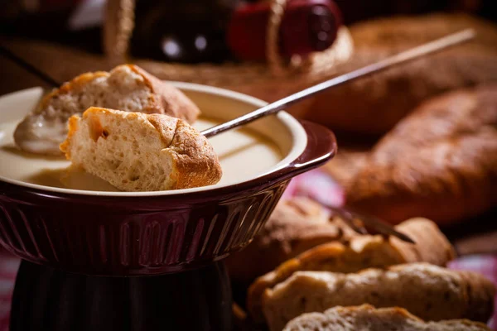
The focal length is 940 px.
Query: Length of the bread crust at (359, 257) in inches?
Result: 4.6 inches.
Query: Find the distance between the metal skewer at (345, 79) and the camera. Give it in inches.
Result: 19.7 inches.
